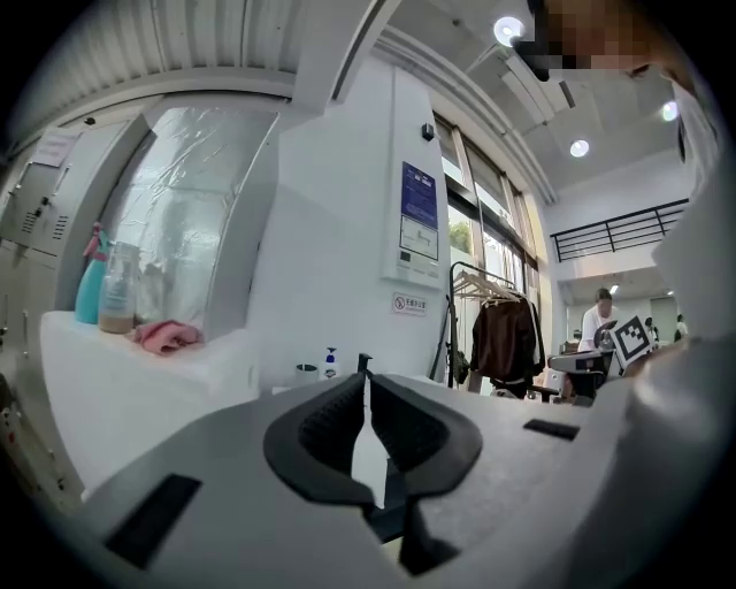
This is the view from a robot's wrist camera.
Comparing the tap seen at (x=363, y=366) with the point at (x=485, y=381), the object at greater depth is the point at (x=485, y=381).
Comparing the point at (x=405, y=273) with the point at (x=483, y=252), the object at greater depth is the point at (x=483, y=252).
Comparing the point at (x=392, y=352) with the point at (x=406, y=159), the object at greater depth is the point at (x=406, y=159).
The camera is separated from the point at (x=393, y=159) by 1.02 meters.
The point at (x=393, y=159) lies at a distance from the tap seen at (x=363, y=366) of about 1.28 meters.
The point at (x=426, y=194) is at a depth of 1.10 meters.
The vector from the point at (x=392, y=352) to the point at (x=426, y=194) has a length of 1.06 meters.
